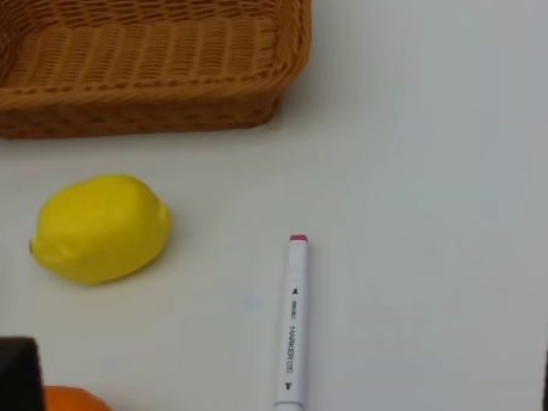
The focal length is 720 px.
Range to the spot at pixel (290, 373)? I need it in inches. 15.9
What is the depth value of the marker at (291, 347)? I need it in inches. 16.3
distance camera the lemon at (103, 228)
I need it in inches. 17.1
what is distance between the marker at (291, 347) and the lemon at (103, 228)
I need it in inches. 5.2
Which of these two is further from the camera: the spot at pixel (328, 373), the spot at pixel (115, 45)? spot at pixel (115, 45)
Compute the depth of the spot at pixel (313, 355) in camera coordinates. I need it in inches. 16.7
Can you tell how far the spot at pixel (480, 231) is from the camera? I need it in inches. 18.4
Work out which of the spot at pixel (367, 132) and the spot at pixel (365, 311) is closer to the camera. spot at pixel (365, 311)
